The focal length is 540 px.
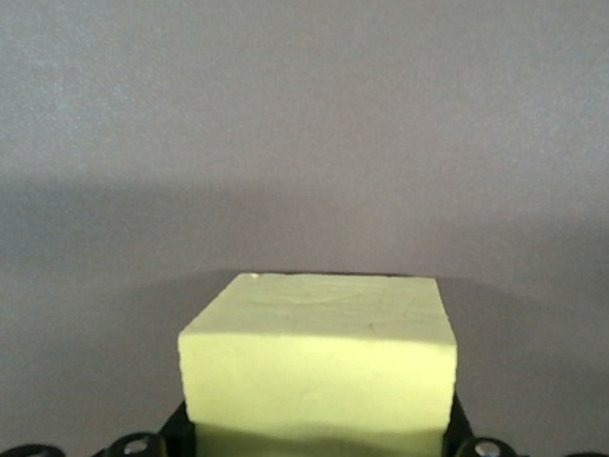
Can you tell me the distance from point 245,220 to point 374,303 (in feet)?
0.213

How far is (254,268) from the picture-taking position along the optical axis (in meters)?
0.194

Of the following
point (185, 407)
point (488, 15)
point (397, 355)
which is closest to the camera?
point (397, 355)

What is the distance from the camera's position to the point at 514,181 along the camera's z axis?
0.590 ft

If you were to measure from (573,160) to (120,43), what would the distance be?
163 mm

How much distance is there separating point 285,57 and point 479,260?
98 mm

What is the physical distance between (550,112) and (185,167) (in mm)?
128

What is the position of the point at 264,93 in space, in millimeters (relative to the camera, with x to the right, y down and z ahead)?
(-14, -47, 186)

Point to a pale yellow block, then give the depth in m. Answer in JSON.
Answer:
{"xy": [316, 392], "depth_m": 0.121}

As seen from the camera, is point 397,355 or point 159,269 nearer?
point 397,355

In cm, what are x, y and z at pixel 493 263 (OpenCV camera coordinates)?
(6.7, 1.2, 18.4)

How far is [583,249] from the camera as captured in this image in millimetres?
180

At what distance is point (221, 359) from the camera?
0.123 m

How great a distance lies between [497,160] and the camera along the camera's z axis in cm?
18.0

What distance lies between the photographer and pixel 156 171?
0.194 metres

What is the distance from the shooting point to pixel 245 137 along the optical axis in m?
0.189

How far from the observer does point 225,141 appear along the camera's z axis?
0.190 meters

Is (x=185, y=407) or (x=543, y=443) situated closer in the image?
(x=185, y=407)
